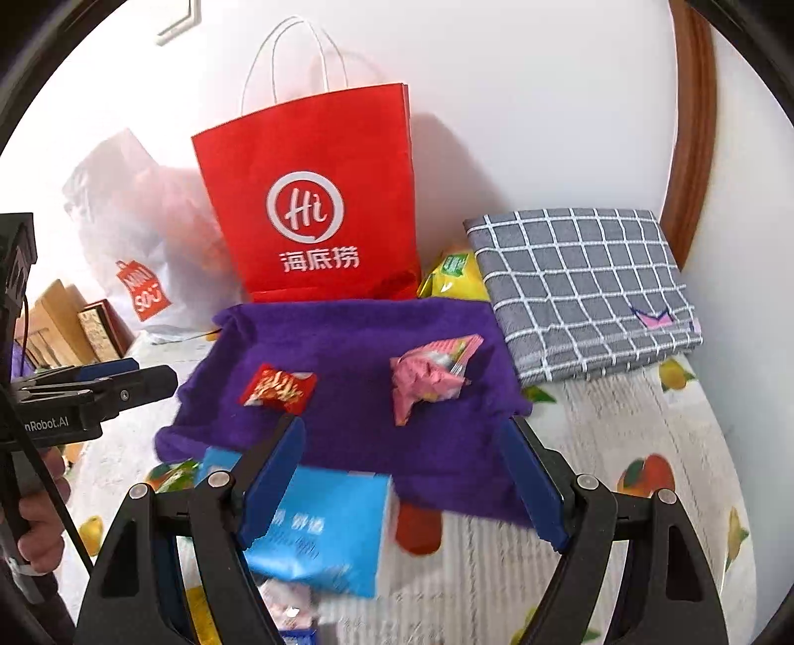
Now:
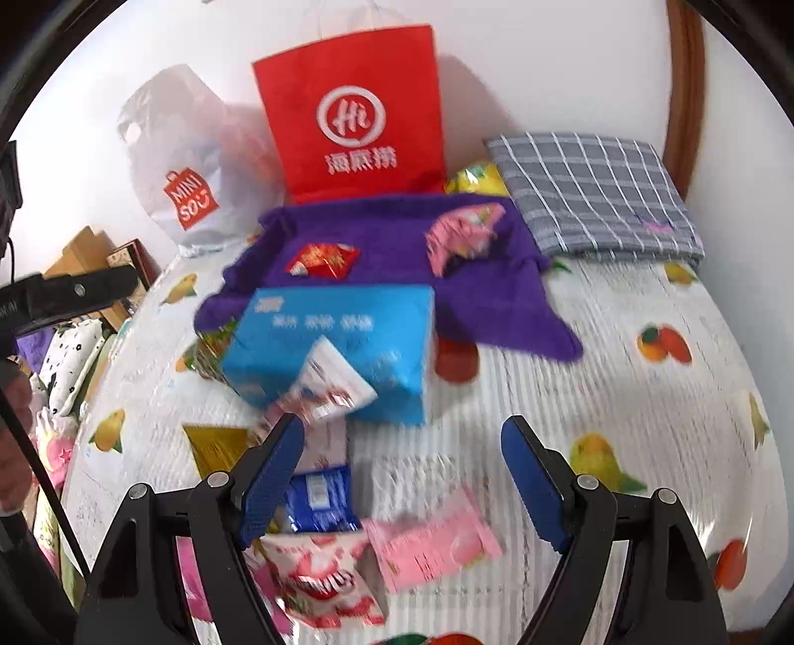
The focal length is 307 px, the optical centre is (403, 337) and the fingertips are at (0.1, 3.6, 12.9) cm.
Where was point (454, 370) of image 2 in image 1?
[417, 539]
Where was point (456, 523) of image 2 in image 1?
out of view
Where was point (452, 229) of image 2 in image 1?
[419, 376]
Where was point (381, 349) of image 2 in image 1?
[333, 559]
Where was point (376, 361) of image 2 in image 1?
[330, 571]
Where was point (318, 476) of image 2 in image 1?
[290, 637]
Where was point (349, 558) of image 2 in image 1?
out of view
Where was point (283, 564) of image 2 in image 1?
out of view
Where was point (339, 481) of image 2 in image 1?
[307, 641]
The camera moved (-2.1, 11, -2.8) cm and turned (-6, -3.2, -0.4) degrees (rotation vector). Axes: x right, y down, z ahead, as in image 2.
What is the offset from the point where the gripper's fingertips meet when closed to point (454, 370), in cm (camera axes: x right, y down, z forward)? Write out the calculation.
Same point in image 1: (417, 539)
Lens distortion: too large to triangulate
Estimated depth ≈ 24.4 cm
Right of the camera = (x - centre x) · depth / focal length = (454 - 403) · 24.4 / 307 = 4.1 cm
Down from the camera = (y - centre y) · depth / focal length = (370 - 337) · 24.4 / 307 = 2.6 cm
Offset = (right, down, depth) - fingertips = (4.1, 2.6, 24.4) - (0.1, 3.6, 12.9) = (4.0, -1.0, 11.5) cm
If I closed now, would that point be between the fingertips? no
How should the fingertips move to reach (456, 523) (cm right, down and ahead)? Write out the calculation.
Same point in image 1: out of view, so can't triangulate
Estimated depth ≈ 15.3 cm
Right of the camera ≈ 3.1 cm
Down from the camera ≈ 10.8 cm
Offset = (right, down, depth) - fingertips = (3.1, 10.8, 15.3) - (0.1, 3.6, 12.9) = (3.0, 7.2, 2.4) cm
If I closed now, would that point be between the fingertips? no
